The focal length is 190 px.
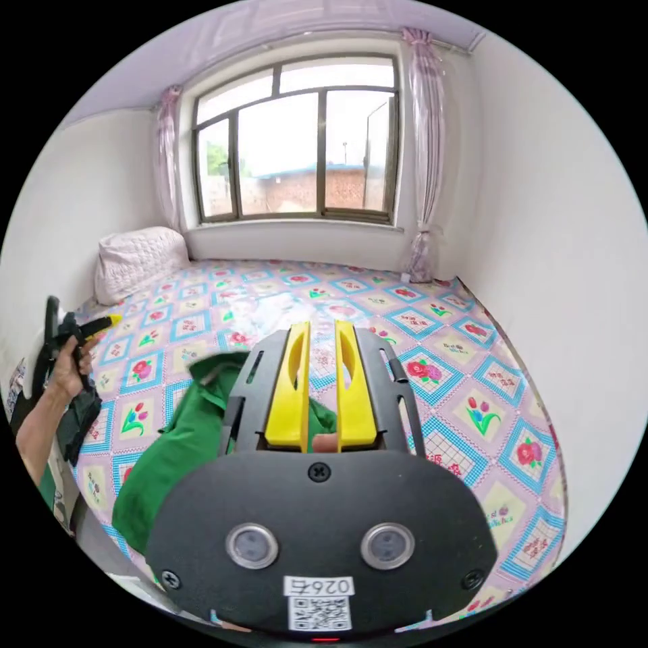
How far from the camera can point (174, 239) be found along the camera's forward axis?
1.603 m

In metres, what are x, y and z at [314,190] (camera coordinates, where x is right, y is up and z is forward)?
(-0.096, 1.421, 1.671)

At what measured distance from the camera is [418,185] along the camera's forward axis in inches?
48.85

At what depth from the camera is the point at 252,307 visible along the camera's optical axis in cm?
108.4

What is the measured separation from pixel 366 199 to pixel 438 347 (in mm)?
1576

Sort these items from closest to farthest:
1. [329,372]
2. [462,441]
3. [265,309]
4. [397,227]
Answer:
[462,441], [329,372], [265,309], [397,227]

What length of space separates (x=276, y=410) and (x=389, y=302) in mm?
1265

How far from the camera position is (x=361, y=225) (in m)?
1.587

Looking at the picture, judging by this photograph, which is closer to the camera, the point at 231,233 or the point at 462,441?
the point at 462,441

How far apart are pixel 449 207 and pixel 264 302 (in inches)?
68.21

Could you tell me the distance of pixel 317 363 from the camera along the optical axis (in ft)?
2.488

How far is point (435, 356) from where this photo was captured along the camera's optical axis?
0.801 m

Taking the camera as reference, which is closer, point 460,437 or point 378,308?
point 460,437

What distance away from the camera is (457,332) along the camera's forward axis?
98.6cm

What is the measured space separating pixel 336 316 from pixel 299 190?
1.552 meters

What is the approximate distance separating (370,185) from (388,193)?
20.2 centimetres

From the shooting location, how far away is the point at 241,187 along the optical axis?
1695 mm

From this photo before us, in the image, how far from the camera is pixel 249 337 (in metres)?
0.860

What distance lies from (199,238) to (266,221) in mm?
897

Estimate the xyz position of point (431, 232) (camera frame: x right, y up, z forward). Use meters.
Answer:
(0.974, 0.860, 1.425)

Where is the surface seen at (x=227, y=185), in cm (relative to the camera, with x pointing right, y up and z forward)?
(-111.0, 164.6, 166.4)

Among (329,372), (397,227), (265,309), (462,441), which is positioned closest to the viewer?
(462,441)

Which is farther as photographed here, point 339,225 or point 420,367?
point 339,225
